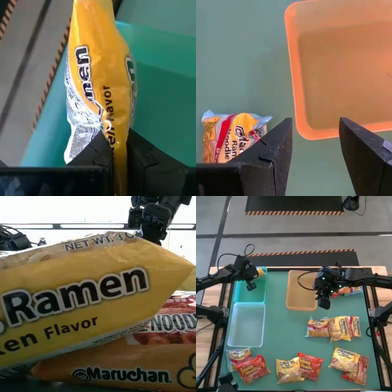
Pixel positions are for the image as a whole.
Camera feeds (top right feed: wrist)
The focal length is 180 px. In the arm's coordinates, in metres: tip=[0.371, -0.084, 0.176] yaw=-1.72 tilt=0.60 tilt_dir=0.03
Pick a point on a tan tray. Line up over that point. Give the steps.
Tan tray: pixel (375, 71)
Where the gripper would land: (323, 135)
Offset right in the image ≈ 0.086 m
Offset up in the image ≈ 0.104 m
Image right, in the arm's axes = (cos(yaw), sin(yaw)) = (cos(-1.72), sin(-1.72)) = (-0.149, -0.989)
Image up, in the arm's axes = (-sin(yaw), cos(yaw)) = (0.989, -0.149)
Move = offset right × image right + offset up × image up = 0.086 × (-0.149, -0.989) + 0.104 × (0.989, -0.149) = (0.090, -0.101) m
Goal = tip + move = (0.371, -0.084) + (0.090, -0.101) = (0.461, -0.185) m
Distance to move = √(0.090² + (-0.101)²) = 0.135 m
Lined up to begin with (within 0.02 m)? 0.135 ≥ 0.02, so no
